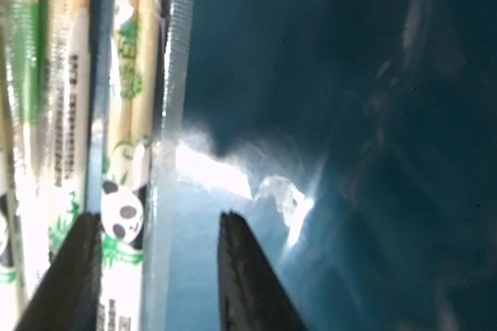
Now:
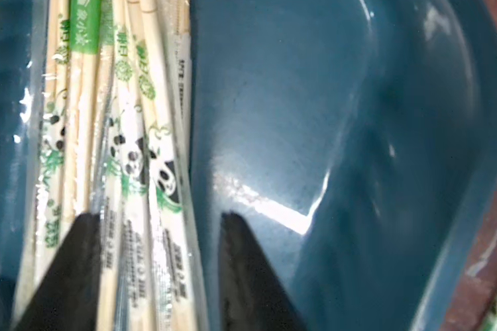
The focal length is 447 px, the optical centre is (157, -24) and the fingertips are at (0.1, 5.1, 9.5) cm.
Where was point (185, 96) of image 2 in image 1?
[78, 115]
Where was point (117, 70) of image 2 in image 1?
out of view
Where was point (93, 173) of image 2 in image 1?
out of view
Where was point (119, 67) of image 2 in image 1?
out of view
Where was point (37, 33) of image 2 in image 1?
out of view
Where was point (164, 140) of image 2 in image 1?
[46, 192]
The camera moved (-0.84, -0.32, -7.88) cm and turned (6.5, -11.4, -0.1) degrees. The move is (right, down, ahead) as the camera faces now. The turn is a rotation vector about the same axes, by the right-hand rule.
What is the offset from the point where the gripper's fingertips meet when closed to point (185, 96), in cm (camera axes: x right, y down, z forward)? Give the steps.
Match in image 1: (78, 115)
Lens distortion: small
Without the rotation = (78, 115) rotated by (-6.5, 11.4, 0.1) degrees = (166, 170)
Shift in y = 170 - 96 = 74 px
Pixels from centre = 170 - (-24) = 194 px
Depth = (focal length × move down - pixels from centre × move ahead) / shift = (447 × (-0.32) - 194 × (-7.88)) / 74 = (-143.04 - (-1528.72)) / 74 = 1385.68 / 74 = 18.7 cm
Right of the camera ≈ 1.2 cm
Down from the camera ≈ 4.7 cm
From the fingertips = (right, down, depth) - fingertips = (1.2, 4.7, 18.7) - (0.1, 5.1, 9.5) = (1.1, -0.4, 9.2) cm
Between the fingers? no
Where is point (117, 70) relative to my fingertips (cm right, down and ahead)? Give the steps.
Match in image 1: out of view, so can't triangulate
Depth by eye ≈ 17.8 cm
Right of the camera ≈ -1.6 cm
Down from the camera ≈ 3.5 cm
From the fingertips = (right, down, depth) - fingertips = (-1.6, 3.5, 17.8) - (0.1, 5.1, 9.5) = (-1.7, -1.6, 8.3) cm
Between the fingers? no
